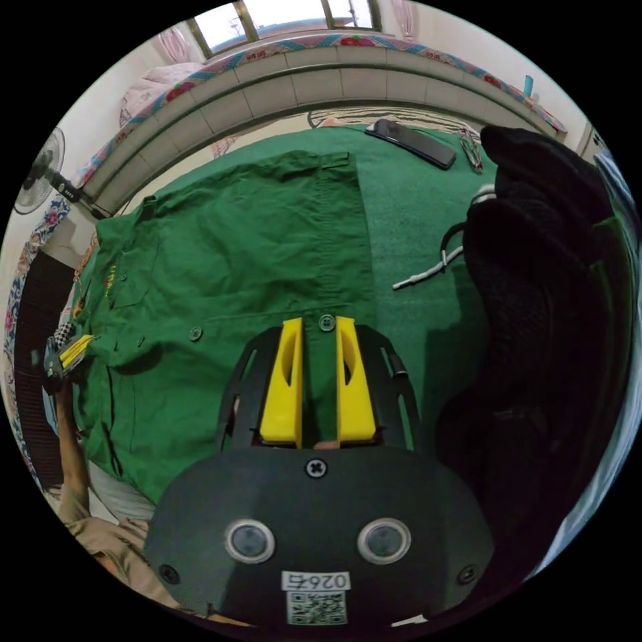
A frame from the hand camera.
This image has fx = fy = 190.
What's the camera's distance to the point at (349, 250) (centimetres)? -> Roughly 31 cm.
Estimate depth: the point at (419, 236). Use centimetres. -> 31 cm or so.
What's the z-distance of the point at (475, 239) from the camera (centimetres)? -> About 13 cm.
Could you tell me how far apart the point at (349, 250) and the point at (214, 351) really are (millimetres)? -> Around 297 mm.
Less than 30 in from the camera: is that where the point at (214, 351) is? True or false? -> True.
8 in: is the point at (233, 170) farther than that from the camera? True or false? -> True.
